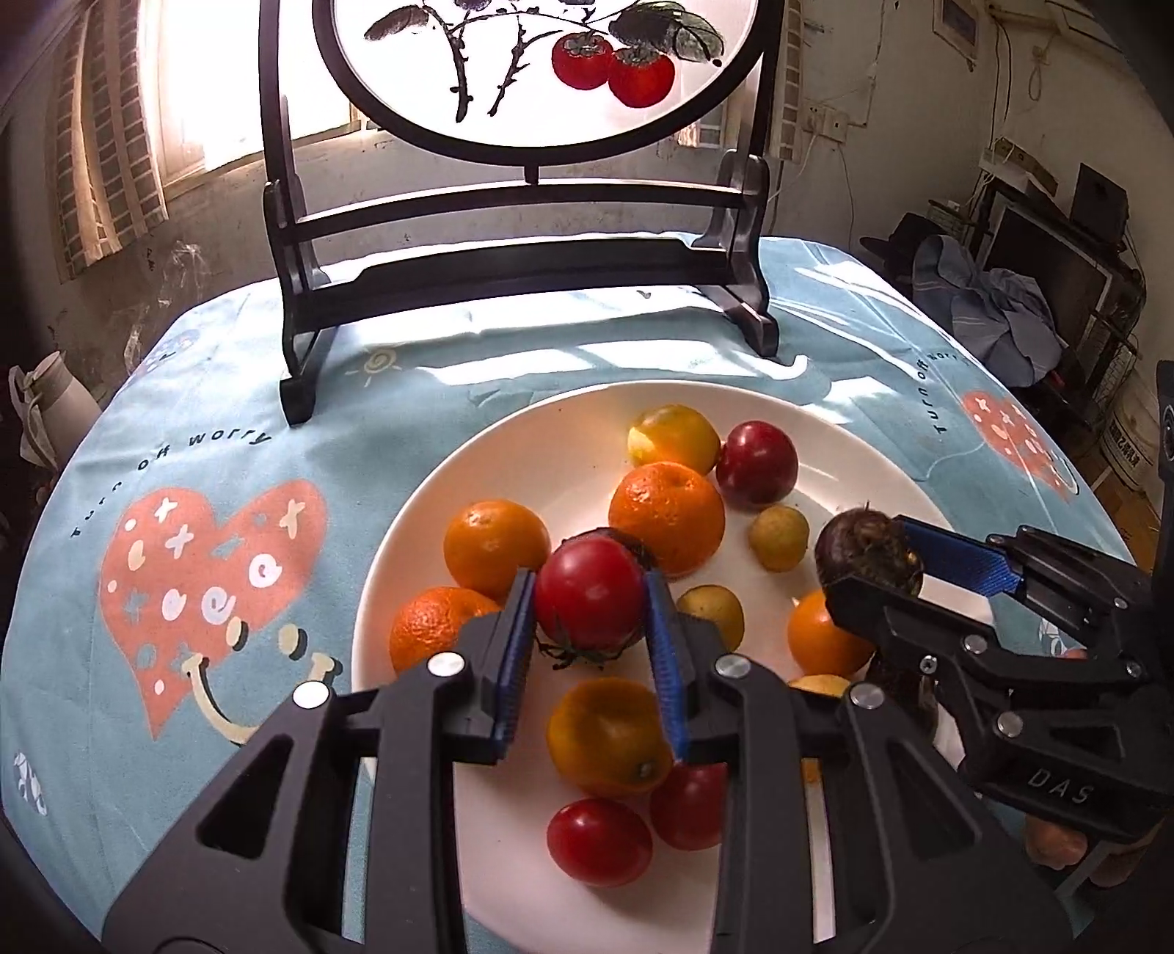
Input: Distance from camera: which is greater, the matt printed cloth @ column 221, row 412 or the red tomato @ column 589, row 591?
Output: The matt printed cloth.
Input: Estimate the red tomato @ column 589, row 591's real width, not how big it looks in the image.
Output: 2.8 centimeters.
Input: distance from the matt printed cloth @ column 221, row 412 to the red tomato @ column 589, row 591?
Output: 29.6 centimeters.
